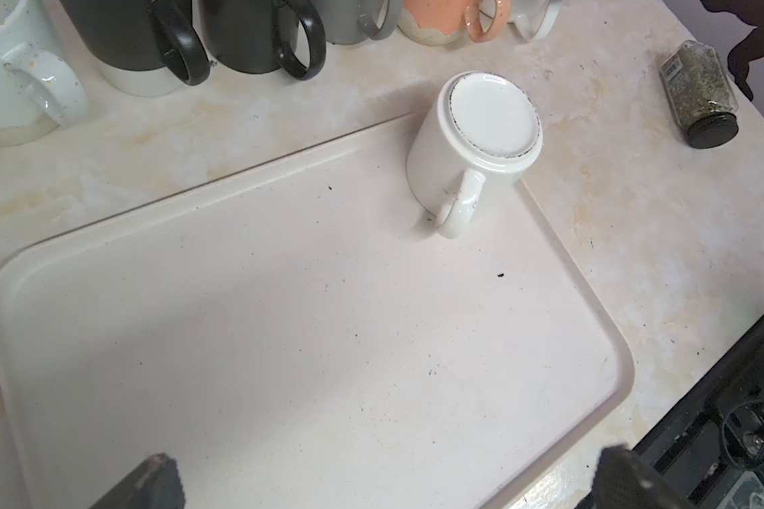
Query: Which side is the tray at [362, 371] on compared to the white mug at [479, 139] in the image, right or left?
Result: Left.
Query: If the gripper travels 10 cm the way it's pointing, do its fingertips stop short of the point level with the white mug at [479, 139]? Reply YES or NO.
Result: YES.
